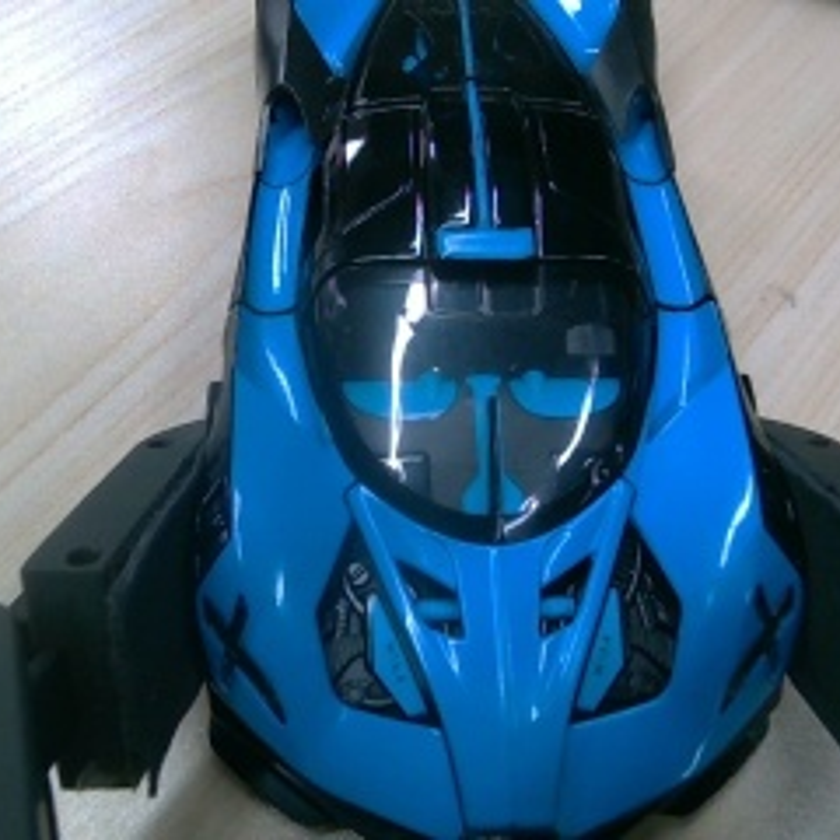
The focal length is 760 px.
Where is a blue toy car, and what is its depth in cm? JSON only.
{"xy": [502, 586], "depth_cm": 7.1}
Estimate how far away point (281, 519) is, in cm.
7.5
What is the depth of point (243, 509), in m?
0.075
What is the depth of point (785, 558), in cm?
7.7
